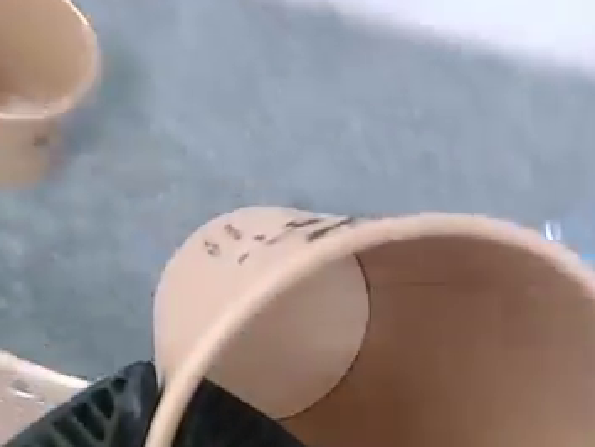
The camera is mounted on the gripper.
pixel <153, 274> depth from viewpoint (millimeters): 402
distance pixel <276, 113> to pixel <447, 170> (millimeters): 118
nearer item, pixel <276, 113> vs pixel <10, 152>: pixel <10, 152>
